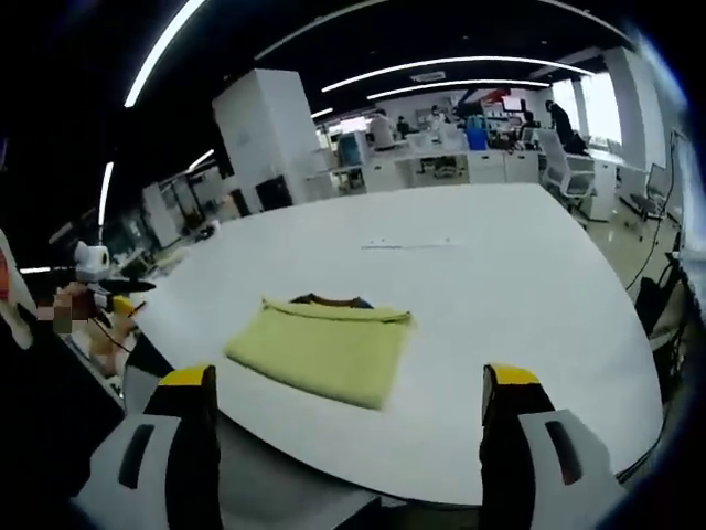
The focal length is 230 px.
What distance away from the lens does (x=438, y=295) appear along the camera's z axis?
443 mm

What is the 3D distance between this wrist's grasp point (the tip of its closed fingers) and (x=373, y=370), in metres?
0.240

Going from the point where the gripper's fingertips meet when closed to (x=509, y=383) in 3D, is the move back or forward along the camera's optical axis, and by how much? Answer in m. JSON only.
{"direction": "back", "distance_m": 0.054}

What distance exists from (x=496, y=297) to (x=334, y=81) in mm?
5630

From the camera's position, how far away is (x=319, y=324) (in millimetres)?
465

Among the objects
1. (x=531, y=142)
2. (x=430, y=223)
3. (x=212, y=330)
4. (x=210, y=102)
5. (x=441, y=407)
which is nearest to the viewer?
(x=441, y=407)

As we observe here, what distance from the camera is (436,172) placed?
4282 mm

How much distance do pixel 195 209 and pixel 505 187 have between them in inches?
272.78

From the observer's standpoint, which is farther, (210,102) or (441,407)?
(210,102)

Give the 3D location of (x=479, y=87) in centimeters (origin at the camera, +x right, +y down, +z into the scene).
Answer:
(351.5, -479.1, 415.5)

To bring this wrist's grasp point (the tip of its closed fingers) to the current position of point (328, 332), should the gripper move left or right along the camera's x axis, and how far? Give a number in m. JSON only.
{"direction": "left", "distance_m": 0.050}

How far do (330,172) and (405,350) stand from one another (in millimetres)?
2604

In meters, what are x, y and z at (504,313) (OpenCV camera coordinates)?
(0.279, 0.084, 0.345)

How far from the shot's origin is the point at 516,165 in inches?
67.64

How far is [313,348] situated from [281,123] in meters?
3.161

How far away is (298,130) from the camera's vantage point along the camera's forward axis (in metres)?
2.909

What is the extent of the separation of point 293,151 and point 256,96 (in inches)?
39.17

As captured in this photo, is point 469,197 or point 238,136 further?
point 238,136

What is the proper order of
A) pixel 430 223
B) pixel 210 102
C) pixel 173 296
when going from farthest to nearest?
pixel 210 102
pixel 173 296
pixel 430 223

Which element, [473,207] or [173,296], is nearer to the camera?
[473,207]

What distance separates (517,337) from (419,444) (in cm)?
22.7

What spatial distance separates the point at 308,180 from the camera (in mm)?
3133

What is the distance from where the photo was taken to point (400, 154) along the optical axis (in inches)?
95.80

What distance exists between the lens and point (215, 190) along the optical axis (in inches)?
201.81

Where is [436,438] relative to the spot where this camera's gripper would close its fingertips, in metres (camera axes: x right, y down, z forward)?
(0.098, 0.159, 0.089)

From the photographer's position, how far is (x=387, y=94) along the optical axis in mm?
5324

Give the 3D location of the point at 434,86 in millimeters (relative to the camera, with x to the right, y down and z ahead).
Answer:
(2375, -4977, 4751)
